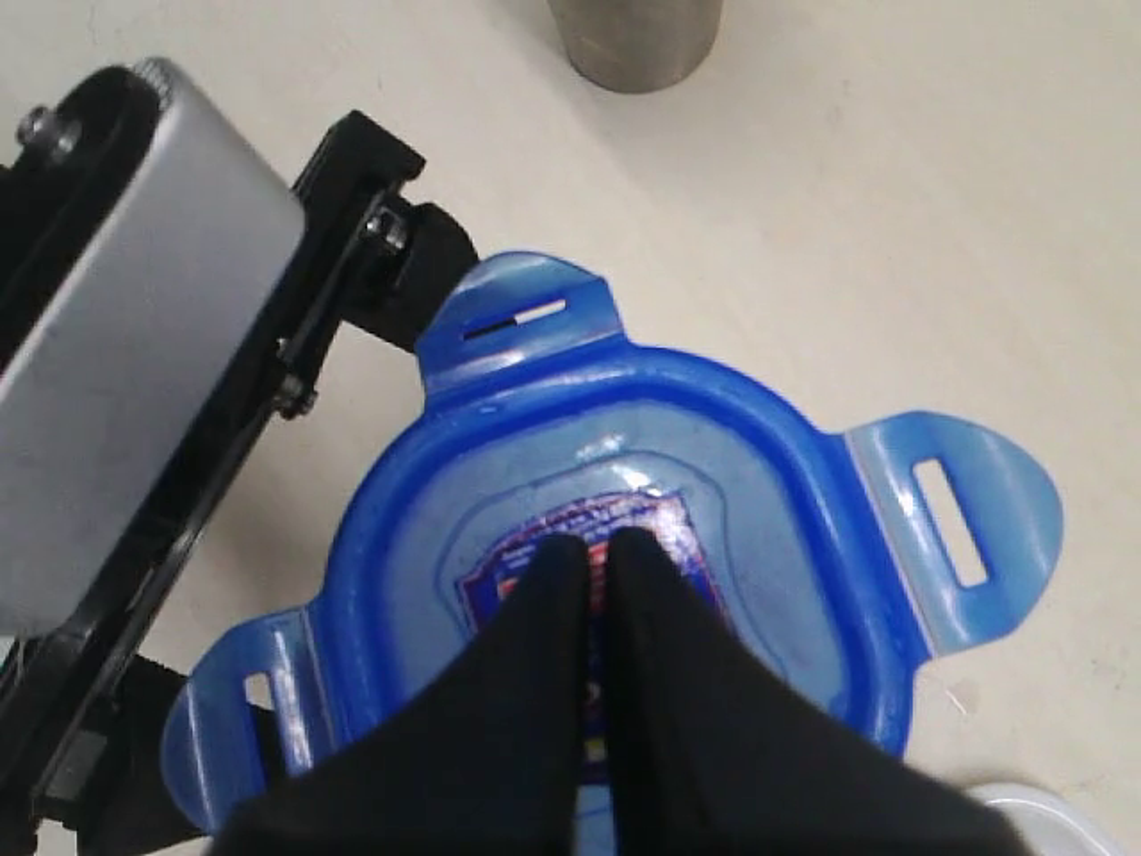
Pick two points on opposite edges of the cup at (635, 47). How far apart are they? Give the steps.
Actual size ≈ 5.4 cm
Endpoints: (564, 47), (712, 47)
Apparent size = 712 - 564 = 148 px
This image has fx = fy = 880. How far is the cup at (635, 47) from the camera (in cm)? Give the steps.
Distance from the camera = focal length · actual size / apparent size = 880 · 5.4 / 148 = 32.1 cm
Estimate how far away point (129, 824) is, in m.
0.14
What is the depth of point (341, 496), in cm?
31.3
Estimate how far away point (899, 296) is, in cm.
30.7
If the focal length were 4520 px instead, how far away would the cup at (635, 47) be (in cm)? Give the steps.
Distance from the camera = focal length · actual size / apparent size = 4520 · 5.4 / 148 = 164.9 cm
